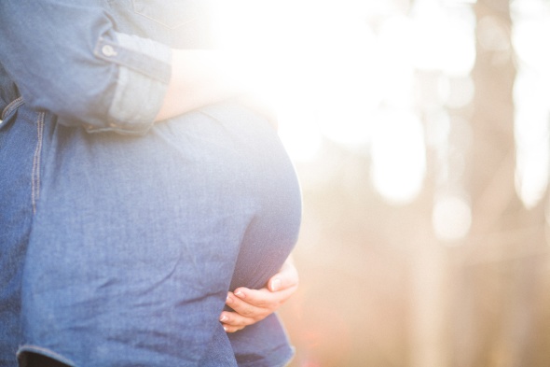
Give your best guess for how wide the shirt cuff located at (135, 82) is. Answer in centimeters. Round it.
Around 12 centimetres across.
